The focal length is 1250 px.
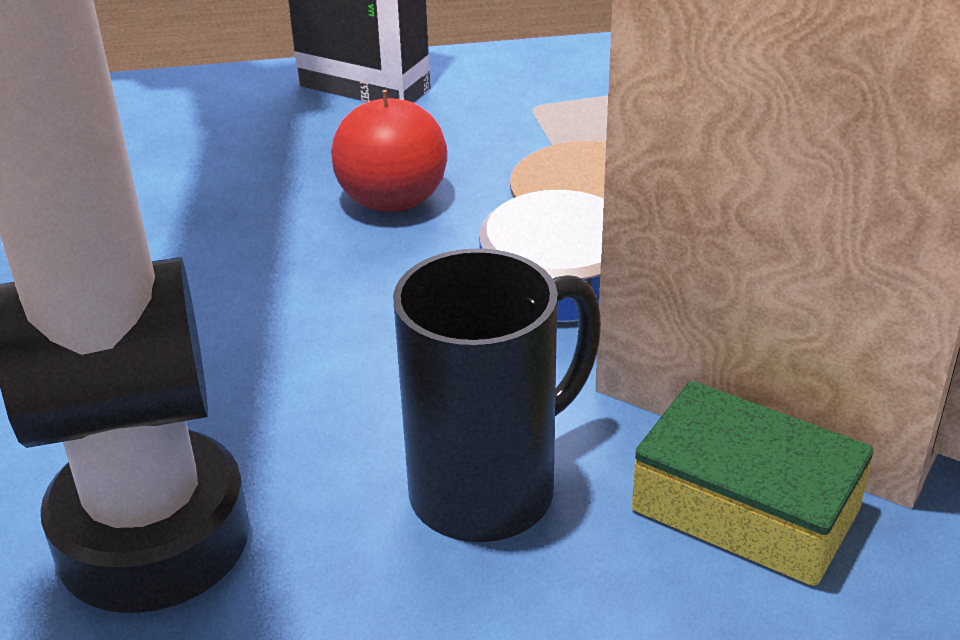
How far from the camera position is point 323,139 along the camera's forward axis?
82.1cm

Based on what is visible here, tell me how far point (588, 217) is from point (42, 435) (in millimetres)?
323

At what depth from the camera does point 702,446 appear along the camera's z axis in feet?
1.723

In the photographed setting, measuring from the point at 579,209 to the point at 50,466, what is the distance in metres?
0.300

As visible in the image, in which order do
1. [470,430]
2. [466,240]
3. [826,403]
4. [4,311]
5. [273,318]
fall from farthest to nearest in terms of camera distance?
[466,240] > [273,318] > [826,403] > [470,430] > [4,311]

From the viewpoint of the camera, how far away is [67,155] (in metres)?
0.395

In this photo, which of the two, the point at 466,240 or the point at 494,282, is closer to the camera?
the point at 494,282

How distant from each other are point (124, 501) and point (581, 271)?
0.848 feet

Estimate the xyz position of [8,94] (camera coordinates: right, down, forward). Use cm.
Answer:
(-14.2, -6.8, 37.6)

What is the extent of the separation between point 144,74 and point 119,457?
1.637 feet

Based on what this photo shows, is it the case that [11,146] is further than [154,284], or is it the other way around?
[154,284]

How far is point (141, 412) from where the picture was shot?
45.8 cm

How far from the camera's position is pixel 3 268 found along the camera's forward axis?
709 mm

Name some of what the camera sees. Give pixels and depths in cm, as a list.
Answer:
- sponge (751, 480): 50.8 cm

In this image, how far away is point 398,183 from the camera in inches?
28.03

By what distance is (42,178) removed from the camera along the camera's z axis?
1.300 feet

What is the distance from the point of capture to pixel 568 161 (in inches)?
30.80

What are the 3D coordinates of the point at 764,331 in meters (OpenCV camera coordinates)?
(0.122, 0.005, 0.536)
